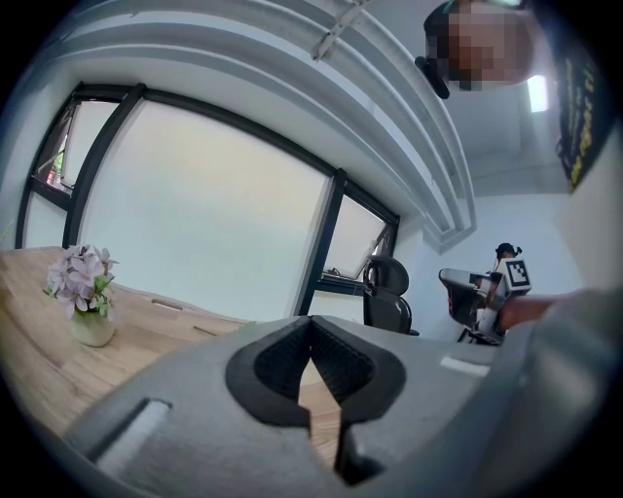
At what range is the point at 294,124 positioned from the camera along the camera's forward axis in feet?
2.397

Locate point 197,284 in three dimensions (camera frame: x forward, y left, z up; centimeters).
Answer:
(72.7, 66.8, -22.3)

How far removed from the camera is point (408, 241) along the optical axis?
135.8 cm

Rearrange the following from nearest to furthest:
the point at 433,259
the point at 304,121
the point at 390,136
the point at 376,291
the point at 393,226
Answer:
the point at 376,291 → the point at 304,121 → the point at 390,136 → the point at 393,226 → the point at 433,259

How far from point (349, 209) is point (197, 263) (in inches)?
49.35

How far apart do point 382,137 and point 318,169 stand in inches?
20.93

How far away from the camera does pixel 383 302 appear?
0.555 meters

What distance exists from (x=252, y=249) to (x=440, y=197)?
1.821 metres

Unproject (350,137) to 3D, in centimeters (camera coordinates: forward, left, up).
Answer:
(77.3, -24.9, 67.9)

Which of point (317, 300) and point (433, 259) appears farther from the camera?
point (433, 259)

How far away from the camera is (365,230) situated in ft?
4.873

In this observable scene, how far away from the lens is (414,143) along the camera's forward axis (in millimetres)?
772

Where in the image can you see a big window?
[215,213]

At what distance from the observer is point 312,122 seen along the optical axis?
26.83 inches

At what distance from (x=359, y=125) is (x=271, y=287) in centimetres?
127.7

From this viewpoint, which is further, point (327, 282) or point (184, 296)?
point (327, 282)

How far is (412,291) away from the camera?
131.9cm

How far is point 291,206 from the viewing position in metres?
0.992

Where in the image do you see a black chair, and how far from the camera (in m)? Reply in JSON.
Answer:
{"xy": [388, 293], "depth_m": 0.525}
